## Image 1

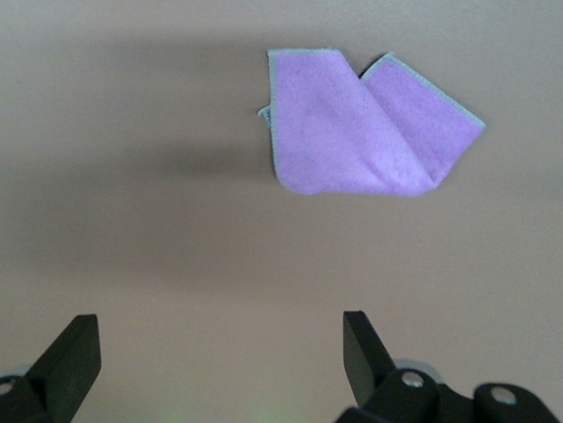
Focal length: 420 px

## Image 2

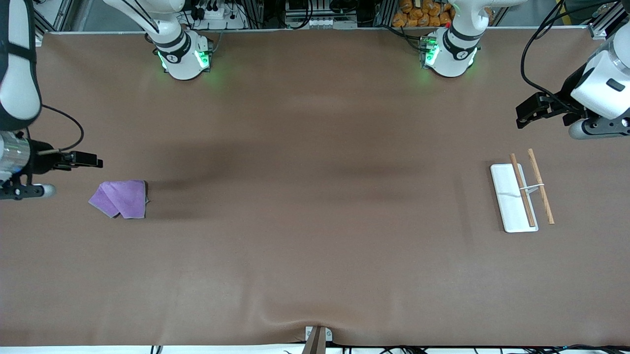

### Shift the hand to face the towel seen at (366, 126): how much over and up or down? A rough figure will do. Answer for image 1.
12 cm to the right and 7 cm up

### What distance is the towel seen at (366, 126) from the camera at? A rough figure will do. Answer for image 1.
38 cm

